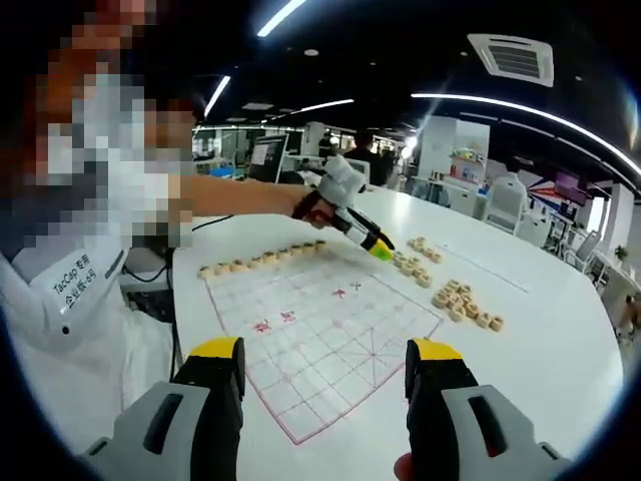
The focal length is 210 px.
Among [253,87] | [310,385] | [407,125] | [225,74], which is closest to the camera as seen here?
[310,385]

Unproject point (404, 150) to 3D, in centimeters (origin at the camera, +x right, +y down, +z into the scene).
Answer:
(204.2, -235.2, 484.2)

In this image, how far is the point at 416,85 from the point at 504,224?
10.517 feet

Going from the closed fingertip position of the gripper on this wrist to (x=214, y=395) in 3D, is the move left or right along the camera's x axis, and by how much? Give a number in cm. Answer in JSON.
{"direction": "left", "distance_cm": 4.9}

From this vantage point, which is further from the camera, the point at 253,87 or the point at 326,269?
the point at 253,87

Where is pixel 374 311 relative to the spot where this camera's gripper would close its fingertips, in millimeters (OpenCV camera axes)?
(56, 41, 149)

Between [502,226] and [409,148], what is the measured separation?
3.751 meters

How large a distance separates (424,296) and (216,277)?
1.120 ft

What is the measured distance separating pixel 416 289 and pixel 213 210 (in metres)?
0.381

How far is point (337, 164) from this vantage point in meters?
0.331

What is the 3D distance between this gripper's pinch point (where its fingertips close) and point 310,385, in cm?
9.5

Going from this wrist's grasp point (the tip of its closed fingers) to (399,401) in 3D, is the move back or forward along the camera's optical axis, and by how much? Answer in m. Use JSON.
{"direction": "forward", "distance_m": 0.023}

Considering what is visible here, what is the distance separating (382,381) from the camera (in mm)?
174

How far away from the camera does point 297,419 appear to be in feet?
0.436

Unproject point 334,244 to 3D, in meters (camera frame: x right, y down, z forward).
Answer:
(0.019, 0.005, 0.468)

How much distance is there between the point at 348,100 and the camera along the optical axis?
175.14 inches

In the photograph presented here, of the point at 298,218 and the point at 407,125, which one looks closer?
the point at 298,218

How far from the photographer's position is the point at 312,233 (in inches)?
20.10

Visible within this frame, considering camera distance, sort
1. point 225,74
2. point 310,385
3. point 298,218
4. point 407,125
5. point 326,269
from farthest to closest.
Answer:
point 407,125 → point 225,74 → point 298,218 → point 326,269 → point 310,385

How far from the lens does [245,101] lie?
4354mm

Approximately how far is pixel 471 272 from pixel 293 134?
573.8 centimetres

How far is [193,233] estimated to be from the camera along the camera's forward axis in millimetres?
452

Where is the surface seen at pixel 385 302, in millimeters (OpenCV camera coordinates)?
(88, 89, 294)

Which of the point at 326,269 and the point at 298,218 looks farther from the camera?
the point at 298,218

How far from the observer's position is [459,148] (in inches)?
127.09

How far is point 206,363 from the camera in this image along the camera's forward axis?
70 millimetres

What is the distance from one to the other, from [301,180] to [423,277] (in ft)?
2.465
